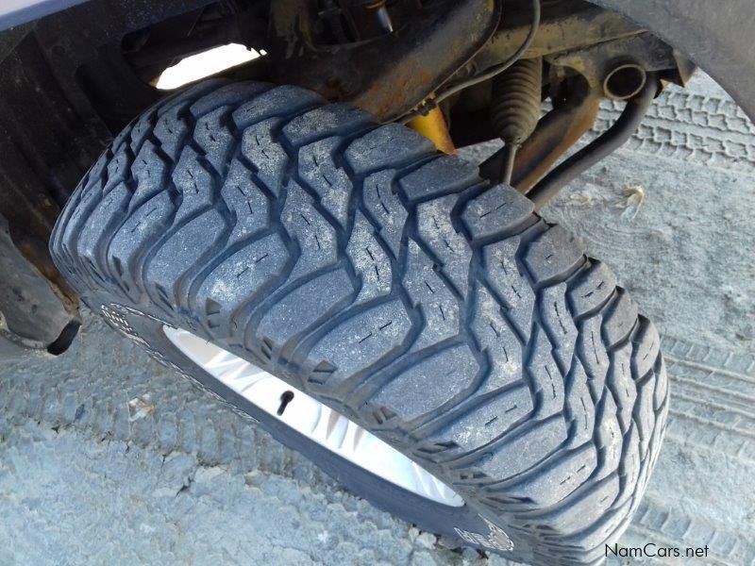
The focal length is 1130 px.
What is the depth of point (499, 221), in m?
0.96
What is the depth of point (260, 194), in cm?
95.5
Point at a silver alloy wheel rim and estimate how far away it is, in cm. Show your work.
Location: (312, 419)
Edge pixels: (162, 328), (462, 504)
Apparent size = sqrt((462 - 162)^2 + (504 - 328)^2) = 348 px
Actual size: about 39.0 cm
Distance from the camera = focal length * actual size / apparent size = 1130 * 39.0 / 348 = 126.6 cm
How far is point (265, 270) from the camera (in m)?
0.94
